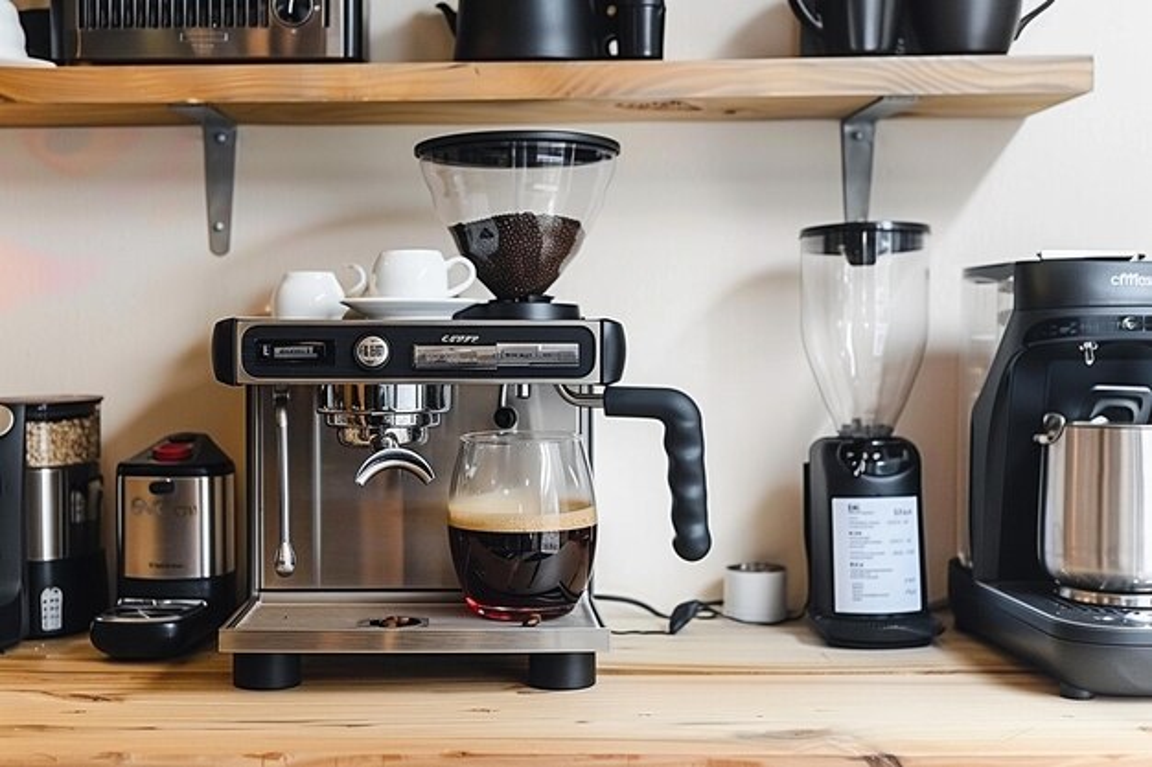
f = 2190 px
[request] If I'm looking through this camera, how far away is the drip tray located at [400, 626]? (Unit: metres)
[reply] 1.69 m
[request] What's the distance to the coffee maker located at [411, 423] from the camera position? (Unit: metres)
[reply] 1.73 m
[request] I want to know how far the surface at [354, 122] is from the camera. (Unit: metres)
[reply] 1.93 m
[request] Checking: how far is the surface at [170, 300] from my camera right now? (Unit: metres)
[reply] 1.95 m
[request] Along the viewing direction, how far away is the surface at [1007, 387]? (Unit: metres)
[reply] 1.77 m
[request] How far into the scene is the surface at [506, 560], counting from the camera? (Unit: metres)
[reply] 1.69 m
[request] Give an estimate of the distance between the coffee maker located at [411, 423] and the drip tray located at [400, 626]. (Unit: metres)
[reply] 0.16 m
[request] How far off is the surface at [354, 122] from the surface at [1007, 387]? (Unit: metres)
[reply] 0.61 m
